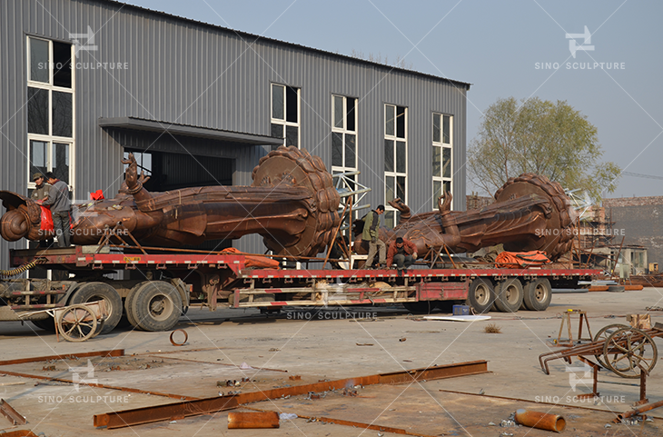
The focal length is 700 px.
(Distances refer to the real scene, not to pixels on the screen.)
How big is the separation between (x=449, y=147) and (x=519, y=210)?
33.5ft

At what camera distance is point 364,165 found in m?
31.3

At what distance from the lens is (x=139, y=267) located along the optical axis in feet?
53.0

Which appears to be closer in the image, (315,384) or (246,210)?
(315,384)

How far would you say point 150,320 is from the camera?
1605 centimetres

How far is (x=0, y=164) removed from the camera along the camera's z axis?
20.8 meters

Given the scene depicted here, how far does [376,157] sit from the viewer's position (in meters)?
31.8

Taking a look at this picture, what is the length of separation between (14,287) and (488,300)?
15.1 m

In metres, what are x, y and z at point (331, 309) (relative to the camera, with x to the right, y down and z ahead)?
(0.02, 3.20, 24.56)

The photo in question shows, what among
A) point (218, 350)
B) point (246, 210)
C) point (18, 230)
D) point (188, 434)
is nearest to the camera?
point (188, 434)

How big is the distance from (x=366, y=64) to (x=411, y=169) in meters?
5.36

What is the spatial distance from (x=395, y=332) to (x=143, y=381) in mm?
8055

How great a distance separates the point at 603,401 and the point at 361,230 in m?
14.0

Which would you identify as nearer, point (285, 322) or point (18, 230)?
point (18, 230)

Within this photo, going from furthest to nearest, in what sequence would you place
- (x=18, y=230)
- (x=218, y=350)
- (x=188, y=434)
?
(x=18, y=230), (x=218, y=350), (x=188, y=434)

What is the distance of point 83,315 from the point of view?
1420 centimetres

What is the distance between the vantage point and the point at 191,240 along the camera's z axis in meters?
18.1

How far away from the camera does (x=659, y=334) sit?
9.09 m

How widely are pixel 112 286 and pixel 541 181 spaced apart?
1700cm

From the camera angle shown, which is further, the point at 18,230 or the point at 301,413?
the point at 18,230

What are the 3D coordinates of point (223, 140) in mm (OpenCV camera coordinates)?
(-4029, -2924, 26094)

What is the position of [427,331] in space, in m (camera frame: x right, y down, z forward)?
(2.29, 2.69, 16.64)

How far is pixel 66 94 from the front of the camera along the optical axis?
885 inches
